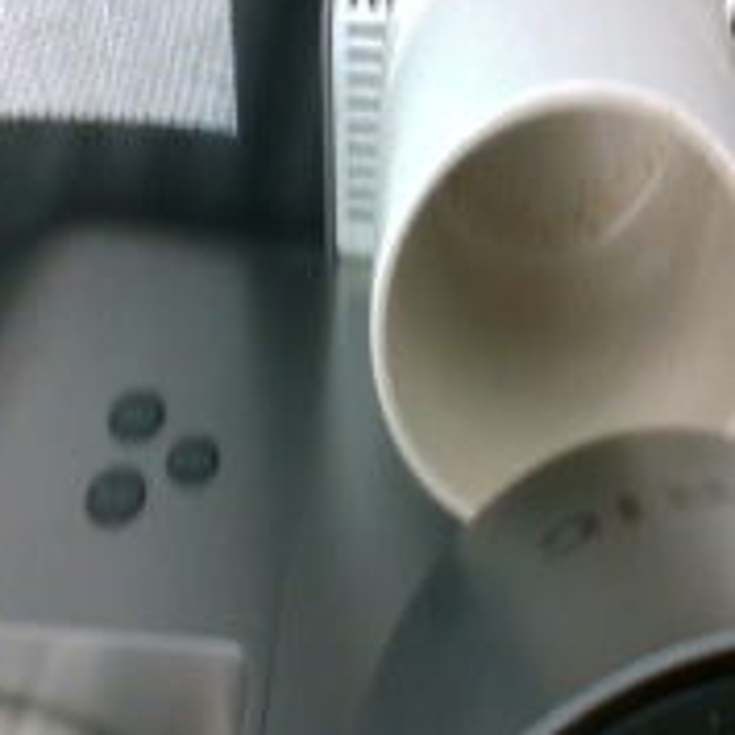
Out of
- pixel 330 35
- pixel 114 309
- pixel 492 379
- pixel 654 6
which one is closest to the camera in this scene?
pixel 654 6

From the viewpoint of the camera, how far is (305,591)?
272 millimetres

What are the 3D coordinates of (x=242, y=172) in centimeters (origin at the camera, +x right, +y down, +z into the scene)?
(-4.4, -4.6, 35.9)

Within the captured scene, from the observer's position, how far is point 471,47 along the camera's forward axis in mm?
239

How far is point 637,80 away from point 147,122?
19.6cm

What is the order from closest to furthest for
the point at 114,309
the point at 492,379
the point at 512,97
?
the point at 512,97, the point at 492,379, the point at 114,309

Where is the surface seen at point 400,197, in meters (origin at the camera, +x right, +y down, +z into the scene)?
(0.008, -0.026, 0.234)

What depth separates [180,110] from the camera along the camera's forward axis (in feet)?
1.161

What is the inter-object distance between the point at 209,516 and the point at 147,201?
4.40 inches

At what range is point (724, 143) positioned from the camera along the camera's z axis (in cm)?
21.6

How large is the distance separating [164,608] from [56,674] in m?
0.031

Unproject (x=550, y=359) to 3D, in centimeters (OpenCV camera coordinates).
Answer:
(5.4, -0.2, 30.1)

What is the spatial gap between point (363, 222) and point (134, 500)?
0.326 feet

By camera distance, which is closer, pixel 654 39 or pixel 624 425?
pixel 654 39

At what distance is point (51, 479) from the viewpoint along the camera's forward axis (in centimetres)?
29.5

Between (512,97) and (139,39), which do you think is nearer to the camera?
(512,97)

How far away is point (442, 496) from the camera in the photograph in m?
0.267

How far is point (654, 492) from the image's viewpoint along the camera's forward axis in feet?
0.404

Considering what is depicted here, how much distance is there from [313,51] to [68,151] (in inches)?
3.69

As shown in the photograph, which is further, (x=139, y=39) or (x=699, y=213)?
(x=139, y=39)

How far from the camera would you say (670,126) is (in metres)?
0.214

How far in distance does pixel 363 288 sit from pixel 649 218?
3.72 inches

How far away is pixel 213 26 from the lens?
340 millimetres
